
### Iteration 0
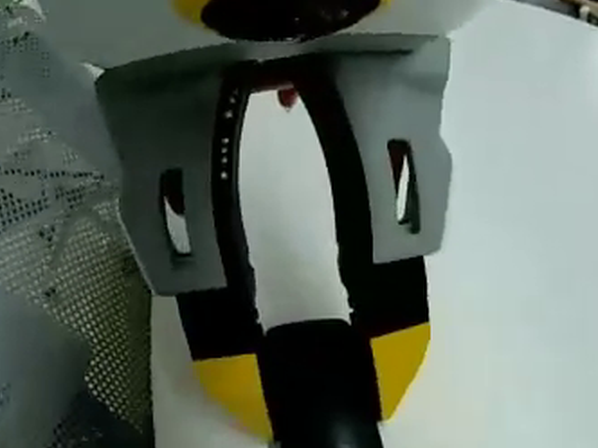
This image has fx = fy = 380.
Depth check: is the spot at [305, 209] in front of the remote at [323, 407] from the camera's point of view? No
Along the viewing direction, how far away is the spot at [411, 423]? Its depth is about 134 mm.
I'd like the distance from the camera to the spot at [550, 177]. Close to 231 mm.
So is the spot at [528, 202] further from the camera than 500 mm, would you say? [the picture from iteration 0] No
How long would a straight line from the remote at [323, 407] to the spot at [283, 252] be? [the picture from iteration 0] My estimate is 85 mm.

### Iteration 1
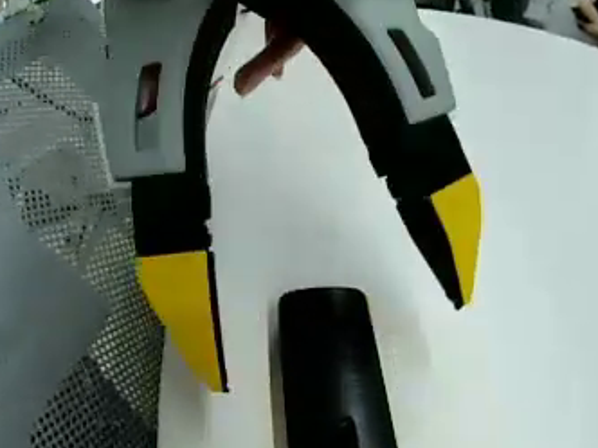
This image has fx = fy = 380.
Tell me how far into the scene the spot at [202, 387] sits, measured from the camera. 143 mm, roughly.
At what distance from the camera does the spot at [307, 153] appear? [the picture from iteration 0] It's roughly 245 mm from the lens.
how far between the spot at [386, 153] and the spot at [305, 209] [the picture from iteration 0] They're about 119 mm apart.

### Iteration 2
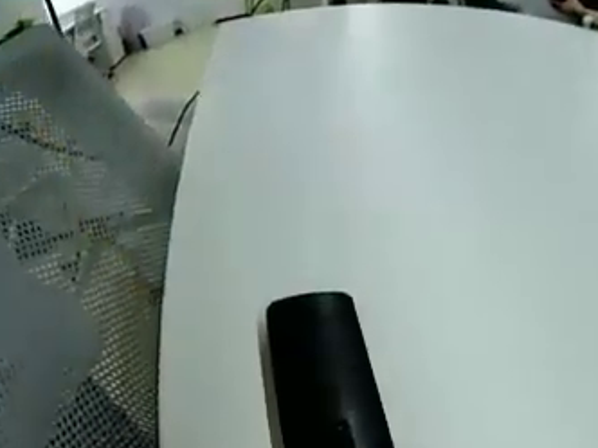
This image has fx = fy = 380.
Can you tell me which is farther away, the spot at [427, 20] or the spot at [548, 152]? That's the spot at [427, 20].
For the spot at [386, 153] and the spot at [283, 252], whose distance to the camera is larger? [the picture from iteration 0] The spot at [283, 252] is the more distant one.
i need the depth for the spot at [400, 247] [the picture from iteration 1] That's 190 mm.
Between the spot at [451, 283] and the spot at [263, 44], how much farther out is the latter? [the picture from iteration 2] The spot at [263, 44] sits 313 mm further back.
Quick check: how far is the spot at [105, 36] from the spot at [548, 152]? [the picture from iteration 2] About 3774 mm apart.
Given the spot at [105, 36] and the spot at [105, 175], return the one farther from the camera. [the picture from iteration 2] It's the spot at [105, 36].
